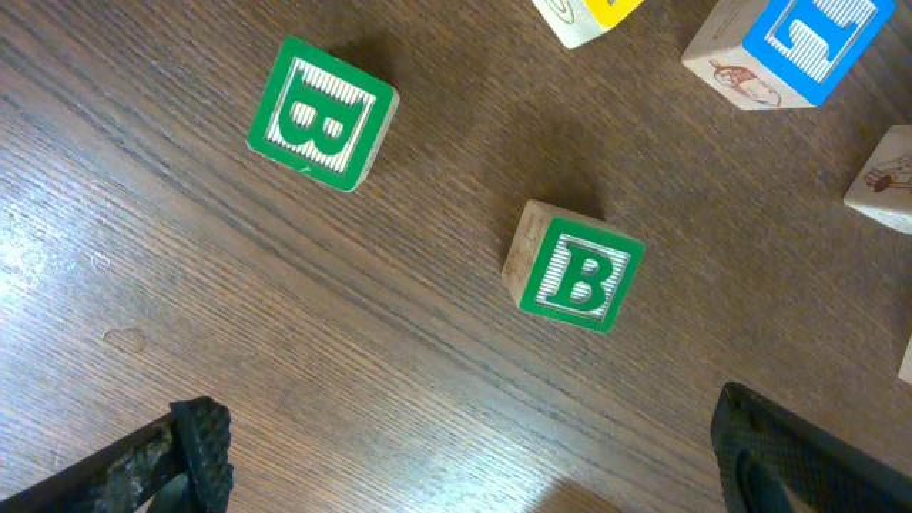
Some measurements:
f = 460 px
Input: By how much should the gripper move forward to bring its tips level with the blue cube at (805, 44)?
Output: 6.3 cm.
Input: Work out how much the end effector should move sideways and vertically to point at the blue cube at (805, 44).
Output: Right 9.3 cm; up 6.9 cm.
